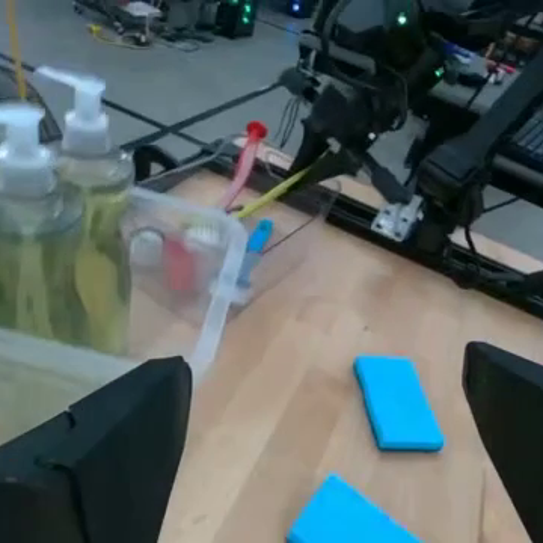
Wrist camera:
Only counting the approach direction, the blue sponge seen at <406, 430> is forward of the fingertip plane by 0.273 meters.
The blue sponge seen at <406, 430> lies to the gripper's right.
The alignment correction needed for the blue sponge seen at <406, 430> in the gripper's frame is 0.105 meters right and 0.228 meters down.
